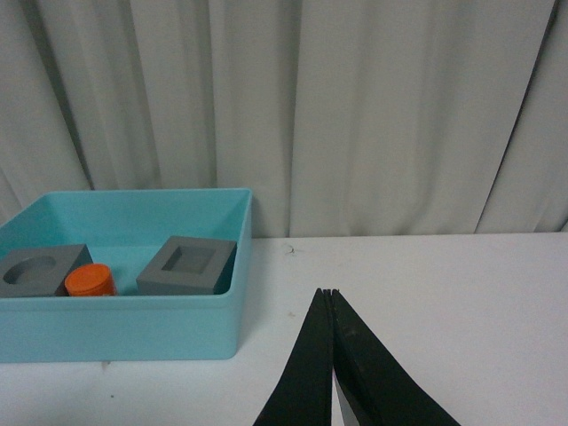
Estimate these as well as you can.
- distance from the spot at (453, 161) to the spot at (207, 152) (cm)? Format: JSON
- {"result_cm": 36.8}
- The spot at (469, 19) or the spot at (453, 161): which one is farther away from the camera? Format: JSON
- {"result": "spot at (453, 161)"}
- What's the camera's distance to the spot at (290, 157) (cm)? Format: JSON
- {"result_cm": 52.7}
- the depth at the spot at (156, 98) (cm)? Format: JSON
- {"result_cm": 46.8}
- how far away is the spot at (354, 73) from the camera in this shot
(Unit: cm) Format: JSON
- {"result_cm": 44.8}
- Depth check: which is nearer the camera, the spot at (282, 35) or the spot at (207, 152)? Format: JSON
- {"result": "spot at (282, 35)"}
- What distance separates the spot at (290, 157) from the spot at (156, 98) (cm)? Format: JSON
- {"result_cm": 20.1}
